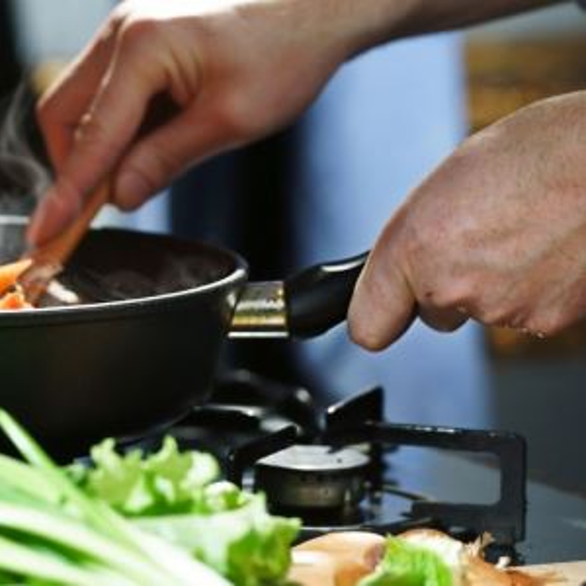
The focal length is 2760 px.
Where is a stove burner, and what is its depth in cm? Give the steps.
Pixel: (346, 463)
Opposite edges: (170, 428), (522, 506)
Apparent size = sqrt((522 - 170)^2 + (506 - 428)^2) = 361 px
Actual size ≈ 16.0 cm
Distance = focal length * actual size / apparent size = 2760 * 16.0 / 361 = 122.3 cm
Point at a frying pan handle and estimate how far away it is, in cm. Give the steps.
Pixel: (321, 295)
Opposite edges: (288, 331), (364, 252)
Apparent size = sqrt((364 - 288)^2 + (331 - 252)^2) = 110 px
Actual size ≈ 4.8 cm
Distance = focal length * actual size / apparent size = 2760 * 4.8 / 110 = 120.4 cm
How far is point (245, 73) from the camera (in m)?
1.419
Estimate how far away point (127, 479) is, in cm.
92.4
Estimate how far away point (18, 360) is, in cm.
109.4
